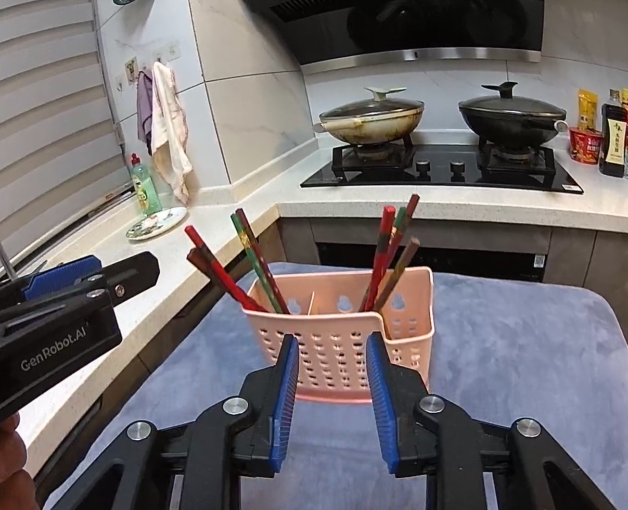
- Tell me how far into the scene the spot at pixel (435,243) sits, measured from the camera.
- I'd say 0.712 m.
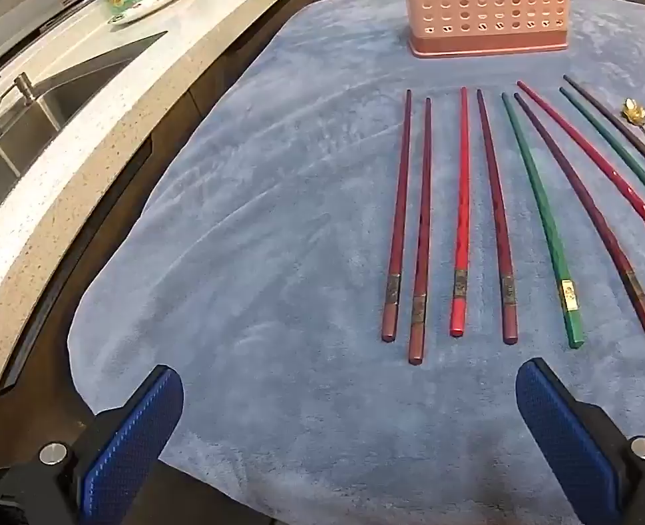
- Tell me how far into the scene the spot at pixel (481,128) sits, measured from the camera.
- I'd say 0.300 m.
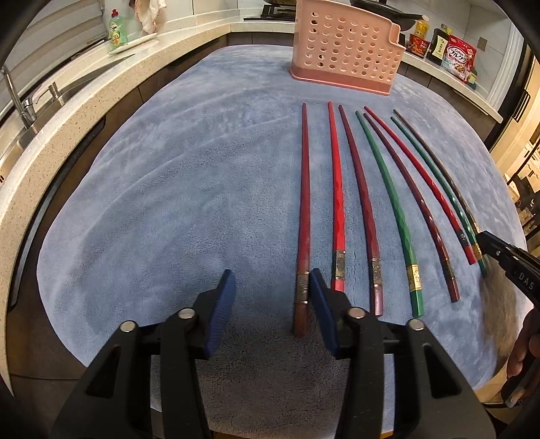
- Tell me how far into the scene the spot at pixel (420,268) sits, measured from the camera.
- I'd say 0.129 m.
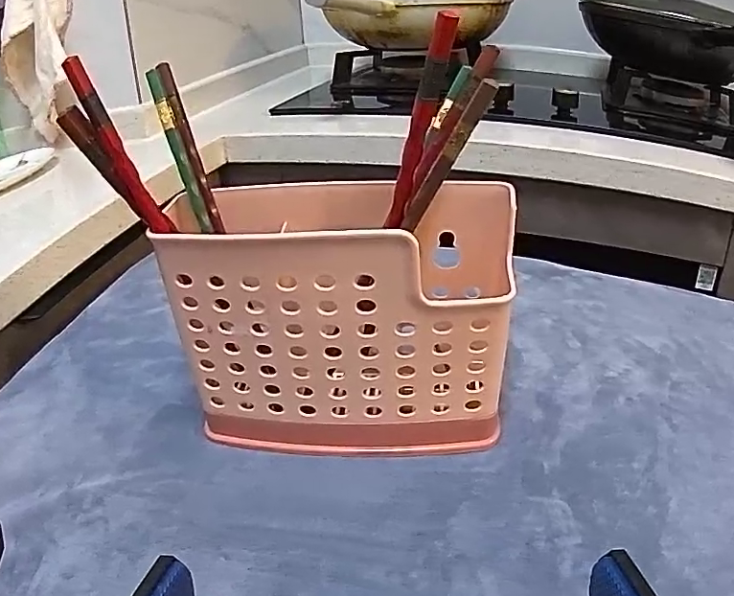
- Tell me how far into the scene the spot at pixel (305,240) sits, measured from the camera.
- I'd say 0.275 m.
